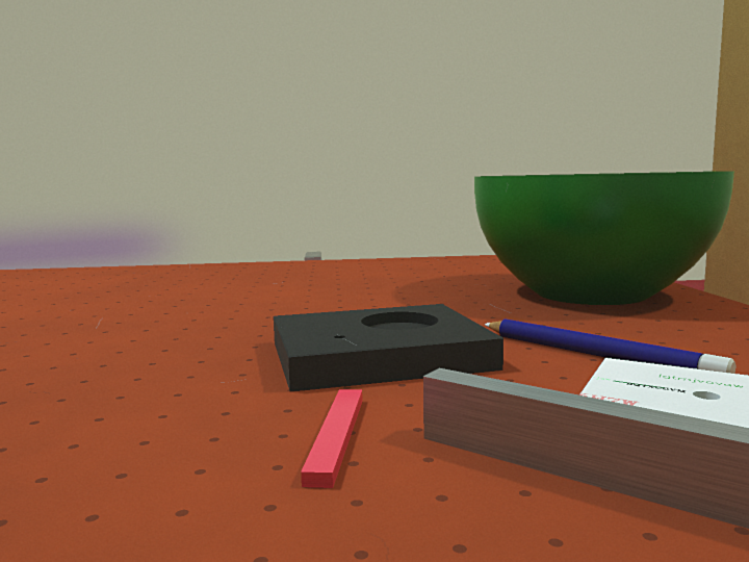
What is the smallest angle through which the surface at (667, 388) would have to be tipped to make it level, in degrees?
0 deg.

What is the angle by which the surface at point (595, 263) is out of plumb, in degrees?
35 deg.

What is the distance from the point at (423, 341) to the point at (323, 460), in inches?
3.4 inches.

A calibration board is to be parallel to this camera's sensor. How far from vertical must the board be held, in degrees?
10 deg.

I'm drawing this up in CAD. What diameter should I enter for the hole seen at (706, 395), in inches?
0.3 inches.

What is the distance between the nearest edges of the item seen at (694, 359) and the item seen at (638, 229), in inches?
2.4 inches.

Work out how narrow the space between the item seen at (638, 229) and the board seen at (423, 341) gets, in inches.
2.8 inches.

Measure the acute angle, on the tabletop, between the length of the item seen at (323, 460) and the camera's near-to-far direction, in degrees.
6 deg.

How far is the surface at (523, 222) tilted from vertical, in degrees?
15 deg.

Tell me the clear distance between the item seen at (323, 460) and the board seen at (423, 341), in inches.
0.6 inches.

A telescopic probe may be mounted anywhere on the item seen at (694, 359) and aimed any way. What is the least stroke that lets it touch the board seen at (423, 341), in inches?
0.7 inches.

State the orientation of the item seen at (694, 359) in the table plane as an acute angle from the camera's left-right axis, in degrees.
46 deg.

